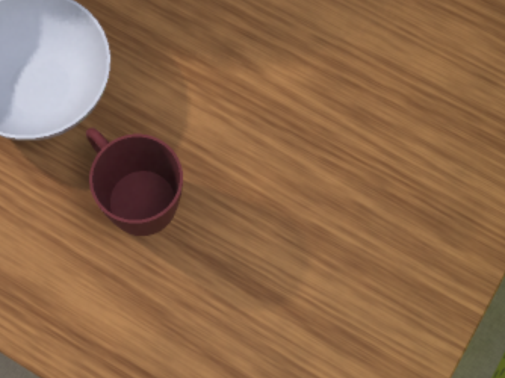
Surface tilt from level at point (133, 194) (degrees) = 0
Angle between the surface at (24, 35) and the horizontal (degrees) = 45
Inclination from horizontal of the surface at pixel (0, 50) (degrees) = 44
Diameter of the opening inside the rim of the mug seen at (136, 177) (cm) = 7.9
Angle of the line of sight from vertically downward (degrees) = 18
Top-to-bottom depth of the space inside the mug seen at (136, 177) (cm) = 7.5
